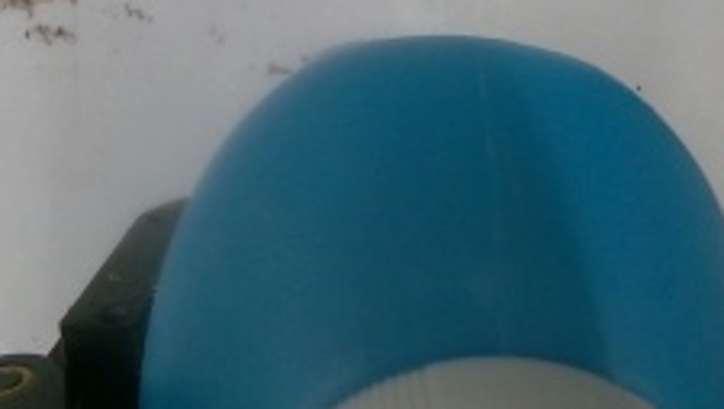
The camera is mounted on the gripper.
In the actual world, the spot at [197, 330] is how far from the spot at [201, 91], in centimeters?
14.4cm.
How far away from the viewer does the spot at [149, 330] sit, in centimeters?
7.9cm.
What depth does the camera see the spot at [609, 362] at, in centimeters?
7.0cm.
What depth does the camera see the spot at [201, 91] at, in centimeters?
20.7cm.
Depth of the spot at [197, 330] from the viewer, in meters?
0.074m.
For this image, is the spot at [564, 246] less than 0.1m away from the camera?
Yes.
